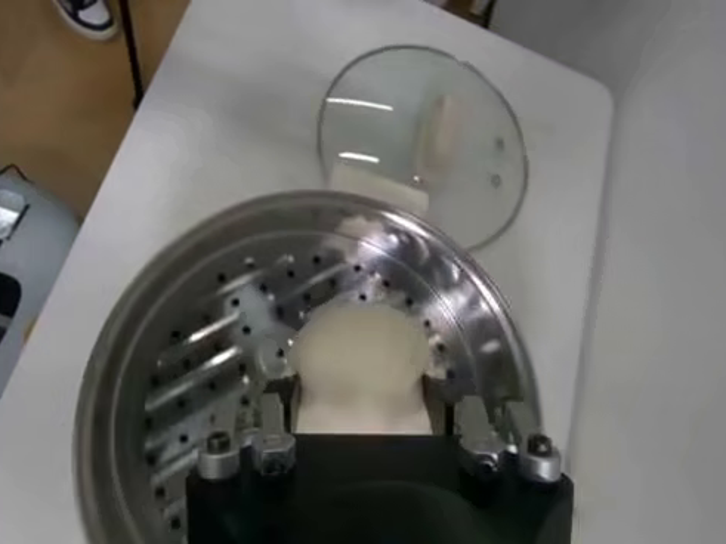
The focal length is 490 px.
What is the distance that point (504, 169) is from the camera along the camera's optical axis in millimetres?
654

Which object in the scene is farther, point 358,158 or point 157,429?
point 358,158

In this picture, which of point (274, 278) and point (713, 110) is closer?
point (274, 278)

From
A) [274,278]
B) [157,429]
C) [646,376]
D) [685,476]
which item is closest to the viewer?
[157,429]

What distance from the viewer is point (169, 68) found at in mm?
566

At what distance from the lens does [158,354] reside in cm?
34.5

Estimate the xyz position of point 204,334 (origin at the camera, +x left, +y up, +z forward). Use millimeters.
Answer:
(120, -47, 359)

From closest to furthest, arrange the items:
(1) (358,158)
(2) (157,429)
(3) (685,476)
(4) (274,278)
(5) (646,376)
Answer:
(2) (157,429) < (4) (274,278) < (3) (685,476) < (5) (646,376) < (1) (358,158)

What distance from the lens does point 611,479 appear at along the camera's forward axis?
1.695ft

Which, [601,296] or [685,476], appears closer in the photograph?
[685,476]

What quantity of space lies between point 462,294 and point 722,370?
0.269 metres

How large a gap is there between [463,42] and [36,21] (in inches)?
49.12

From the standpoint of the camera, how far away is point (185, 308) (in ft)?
1.176

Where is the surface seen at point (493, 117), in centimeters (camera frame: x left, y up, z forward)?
(-17.6, 21.1, 67.0)

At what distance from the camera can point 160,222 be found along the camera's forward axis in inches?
20.45

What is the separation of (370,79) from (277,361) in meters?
0.425

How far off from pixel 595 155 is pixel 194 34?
567 mm

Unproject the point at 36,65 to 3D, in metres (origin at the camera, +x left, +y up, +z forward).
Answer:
(0.880, 0.554, 1.251)

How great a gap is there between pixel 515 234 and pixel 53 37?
136.7 cm

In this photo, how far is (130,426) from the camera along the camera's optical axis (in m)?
0.325

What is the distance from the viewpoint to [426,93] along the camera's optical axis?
0.655 meters

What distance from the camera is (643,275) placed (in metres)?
0.580

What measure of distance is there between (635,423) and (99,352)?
51.1cm
